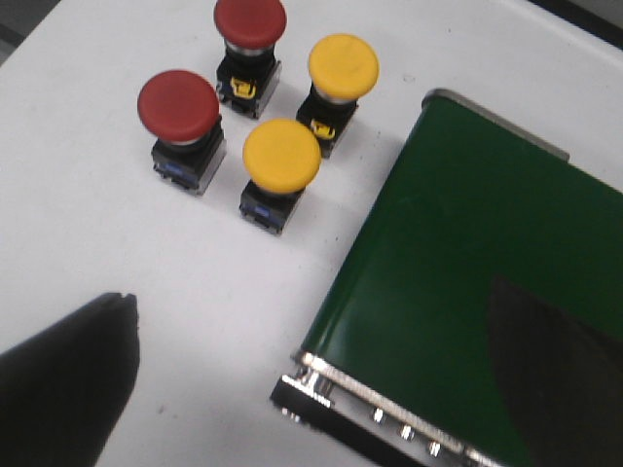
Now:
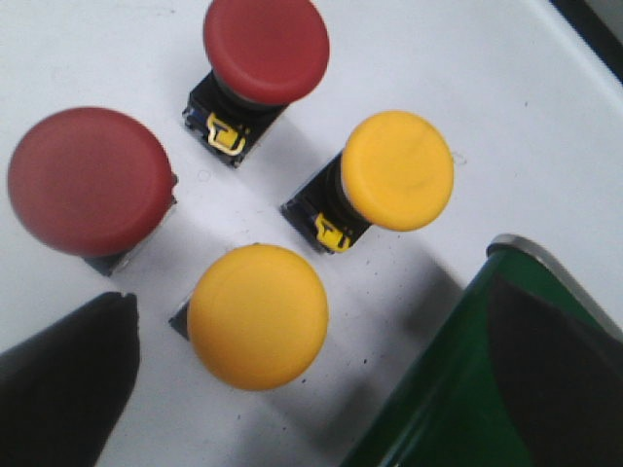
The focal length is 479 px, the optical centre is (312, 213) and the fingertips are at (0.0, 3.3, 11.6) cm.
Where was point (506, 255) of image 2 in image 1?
[432, 102]
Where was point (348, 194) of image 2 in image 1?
[318, 90]
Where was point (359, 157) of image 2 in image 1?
[316, 63]
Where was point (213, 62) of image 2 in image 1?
[224, 35]
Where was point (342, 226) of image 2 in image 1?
[328, 122]
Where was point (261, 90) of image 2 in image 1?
[252, 41]
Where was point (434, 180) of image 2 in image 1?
[365, 64]
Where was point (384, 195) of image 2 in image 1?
[336, 79]
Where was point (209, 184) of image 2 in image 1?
[244, 132]
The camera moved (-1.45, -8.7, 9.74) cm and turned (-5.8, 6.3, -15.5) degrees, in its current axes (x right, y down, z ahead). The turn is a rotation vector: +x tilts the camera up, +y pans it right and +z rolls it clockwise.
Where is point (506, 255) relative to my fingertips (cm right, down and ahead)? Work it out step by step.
In image 1: (432, 102)
Lens distortion: small
Without the rotation = (432, 102) rotated by (5.8, -6.3, 15.5) degrees = (412, 83)
Parallax in y = 83 - 255 = -172 px
Pixels from centre = 83 - 213 = -130 px
Depth = (focal length * move down - pixels from centre * move ahead) / parallax = (479 * (-8.7) - (-130) * 9.74) / (-172) = (-4167.3 - (-1266.2)) / (-172) = -2901.1 / (-172) = 16.9 cm
Right of the camera = (x - centre x) * depth / focal length = (506 - 312) * 16.9 / 479 = 6.8 cm
Down from the camera = (y - centre y) * depth / focal length = (255 - 213) * 16.9 / 479 = 1.5 cm
Offset = (right, down, depth) - fingertips = (6.8, 1.5, 16.9) - (0.0, 3.3, 11.6) = (6.8, -1.8, 5.3) cm
Between the fingers? no
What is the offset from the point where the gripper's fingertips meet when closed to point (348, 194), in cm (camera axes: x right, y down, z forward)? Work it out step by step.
In image 1: (318, 90)
Lens distortion: small
Without the rotation = (318, 90) rotated by (5.8, -6.3, 15.5) degrees = (306, 36)
Parallax in y = 36 - 194 = -158 px
Pixels from centre = 36 - 213 = -177 px
Depth = (focal length * move down - pixels from centre * move ahead) / parallax = (479 * (-8.7) - (-177) * 9.74) / (-158) = (-4167.3 - (-1723.98)) / (-158) = -2443.32 / (-158) = 15.5 cm
Right of the camera = (x - centre x) * depth / focal length = (348 - 312) * 15.5 / 479 = 1.2 cm
Down from the camera = (y - centre y) * depth / focal length = (194 - 213) * 15.5 / 479 = -0.6 cm
Offset = (right, down, depth) - fingertips = (1.2, -0.6, 15.5) - (0.0, 3.3, 11.6) = (1.2, -3.9, 3.9) cm
Between the fingers? no
